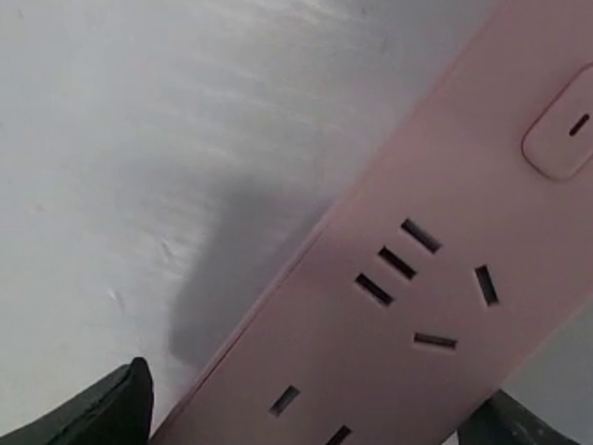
Estimate depth: the pink power strip @ (x=520, y=228). approx. 11.1 cm
Estimate depth: point (x=282, y=320). approx. 12.1 cm
Estimate depth: point (x=56, y=94). approx. 14.7 cm
Estimate depth: point (x=516, y=133). approx. 10.9 cm
Estimate depth: point (x=228, y=377). approx. 12.6 cm
Estimate depth: point (x=549, y=264). approx. 11.2 cm
At what distance from the camera does point (x=278, y=34) appear? approx. 13.7 cm
